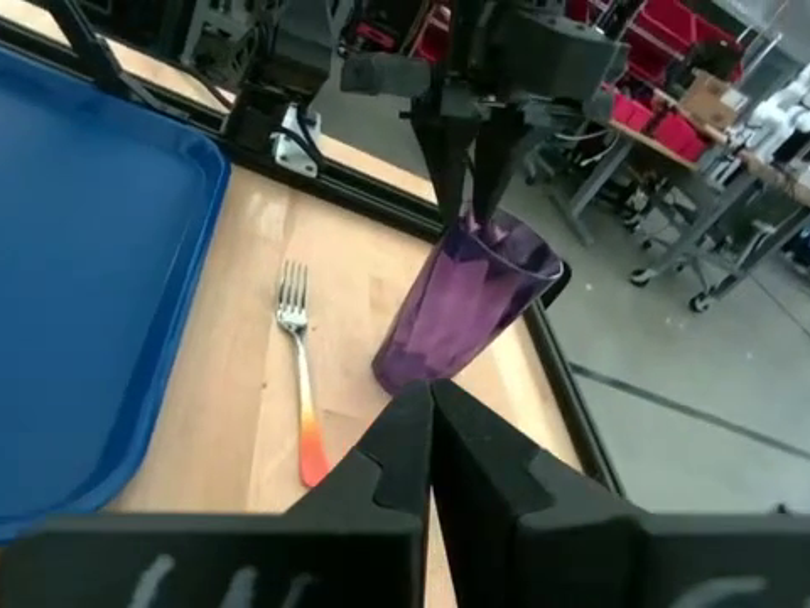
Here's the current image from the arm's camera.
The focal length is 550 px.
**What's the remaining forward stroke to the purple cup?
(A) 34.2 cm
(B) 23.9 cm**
B

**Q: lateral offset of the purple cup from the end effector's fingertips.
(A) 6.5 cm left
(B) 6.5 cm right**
B

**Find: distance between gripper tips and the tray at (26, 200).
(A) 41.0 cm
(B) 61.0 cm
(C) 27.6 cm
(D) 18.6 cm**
A

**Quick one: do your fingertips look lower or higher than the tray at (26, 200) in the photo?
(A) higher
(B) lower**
B

